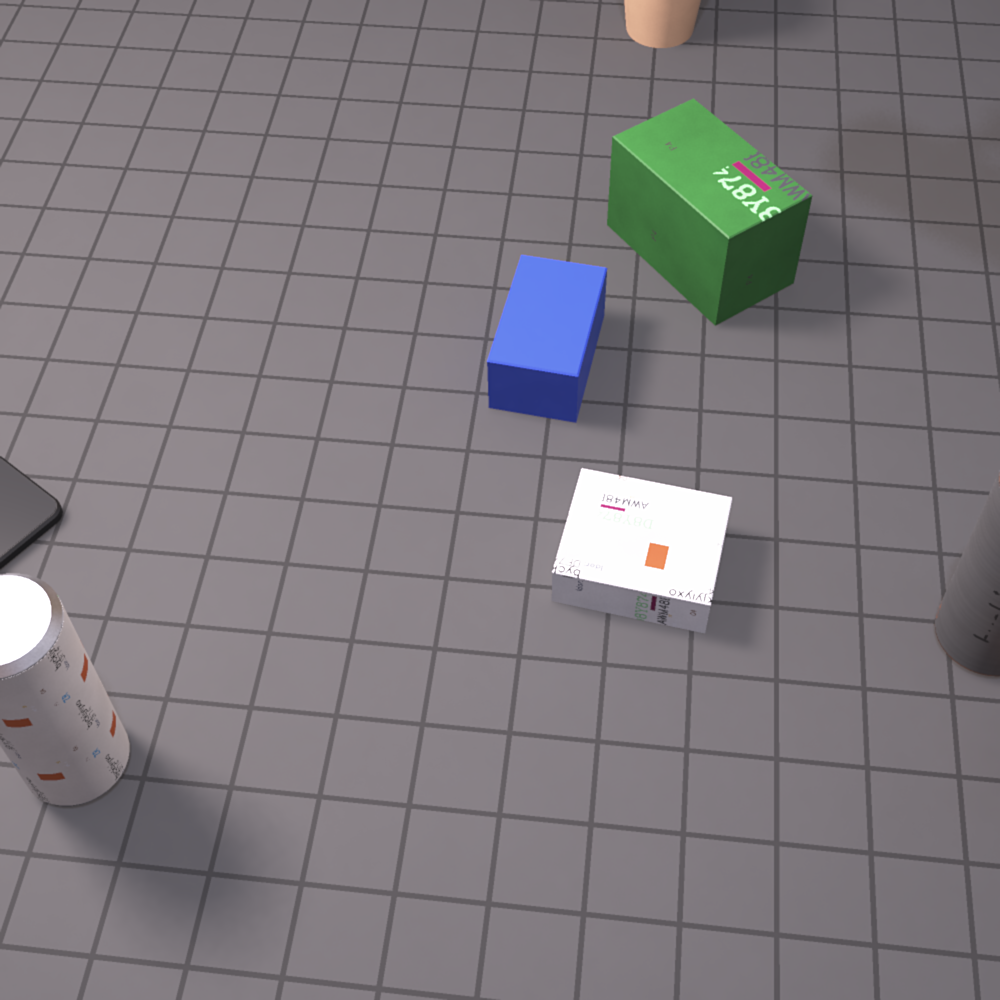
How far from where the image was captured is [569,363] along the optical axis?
799 millimetres

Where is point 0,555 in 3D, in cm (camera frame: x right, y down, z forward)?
(-27.4, 3.0, 76.9)

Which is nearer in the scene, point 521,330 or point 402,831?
point 402,831

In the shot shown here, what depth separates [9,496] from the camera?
2.600ft

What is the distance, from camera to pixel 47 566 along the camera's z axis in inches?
30.46

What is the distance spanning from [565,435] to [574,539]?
3.92 inches

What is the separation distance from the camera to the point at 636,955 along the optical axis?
0.641 m

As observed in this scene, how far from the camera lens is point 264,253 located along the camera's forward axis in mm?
918

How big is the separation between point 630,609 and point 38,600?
0.989 ft

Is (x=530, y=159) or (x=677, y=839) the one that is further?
(x=530, y=159)

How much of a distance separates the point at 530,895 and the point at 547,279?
36.6 cm

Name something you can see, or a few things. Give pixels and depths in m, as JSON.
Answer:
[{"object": "can", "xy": [53, 700], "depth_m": 0.612}, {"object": "block", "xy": [547, 338], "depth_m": 0.811}]

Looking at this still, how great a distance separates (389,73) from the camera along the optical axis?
1.029 metres

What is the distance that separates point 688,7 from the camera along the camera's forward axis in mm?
1015

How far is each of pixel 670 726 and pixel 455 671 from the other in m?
0.114

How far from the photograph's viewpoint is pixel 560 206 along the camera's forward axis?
941mm

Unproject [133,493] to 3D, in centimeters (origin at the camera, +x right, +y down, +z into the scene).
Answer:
(-21.0, -0.4, 80.3)

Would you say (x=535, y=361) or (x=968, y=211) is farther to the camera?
(x=968, y=211)
